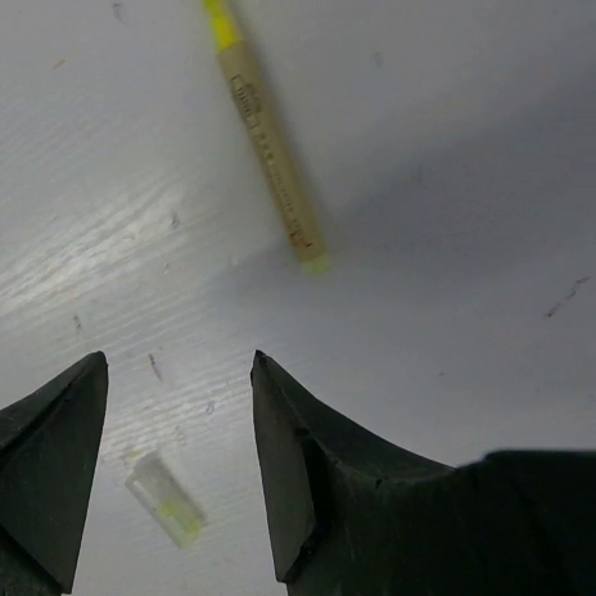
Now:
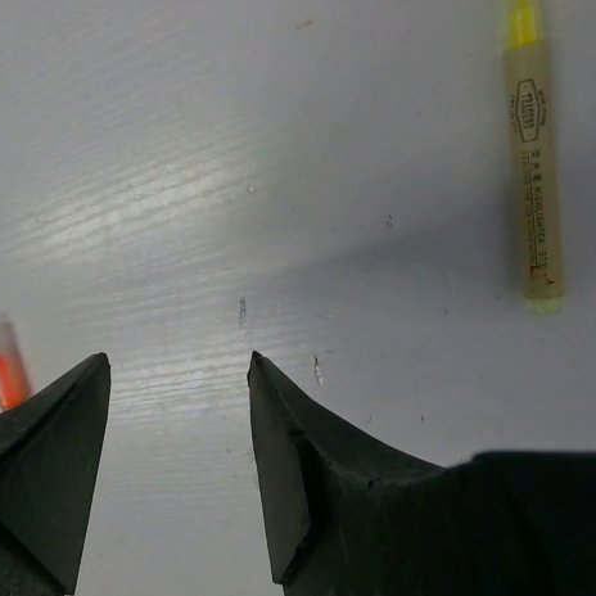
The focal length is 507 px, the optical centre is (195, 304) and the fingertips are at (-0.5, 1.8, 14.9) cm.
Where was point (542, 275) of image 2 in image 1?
[300, 240]
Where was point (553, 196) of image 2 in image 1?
[290, 170]
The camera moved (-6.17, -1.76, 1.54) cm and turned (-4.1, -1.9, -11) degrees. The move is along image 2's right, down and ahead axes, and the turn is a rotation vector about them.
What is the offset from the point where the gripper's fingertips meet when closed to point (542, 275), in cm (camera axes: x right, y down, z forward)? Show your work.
In image 1: (300, 240)
Lens distortion: small
With the camera's turn undone = (300, 240) rotated by (4.1, 1.9, 11) degrees = (333, 226)
Shift in x = 333 - 542 = -209 px
Pixels from centre = 333 - 195 = 138 px
Depth = (focal length × move right - pixels from centre × move ahead) / shift = (507 × (-6.17) - 138 × 1.54) / (-209) = (-3128.19 - 212.52) / (-209) = -3340.71 / (-209) = 16.0 cm
Right of the camera ≈ 11.1 cm
Down from the camera ≈ -0.9 cm
From the fingertips = (right, down, depth) - fingertips = (11.1, -0.9, 16.0) - (-0.5, 1.8, 14.9) = (11.6, -2.7, 1.1) cm
Between the fingers? no
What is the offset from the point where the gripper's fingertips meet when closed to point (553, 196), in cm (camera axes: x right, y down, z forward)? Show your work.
In image 1: (290, 170)
Lens distortion: small
With the camera's turn undone = (290, 170) rotated by (4.1, 1.9, 11) degrees = (338, 152)
Shift in x = 338 - 553 = -215 px
Pixels from centre = 338 - 195 = 143 px
Depth = (focal length × move right - pixels from centre × move ahead) / shift = (507 × (-6.17) - 143 × 1.54) / (-215) = (-3128.19 - 220.22) / (-215) = -3348.41 / (-215) = 15.6 cm
Right of the camera ≈ 11.2 cm
Down from the camera ≈ -3.4 cm
From the fingertips = (right, down, depth) - fingertips = (11.2, -3.4, 15.6) - (-0.5, 1.8, 14.9) = (11.7, -5.2, 0.7) cm
Between the fingers? no
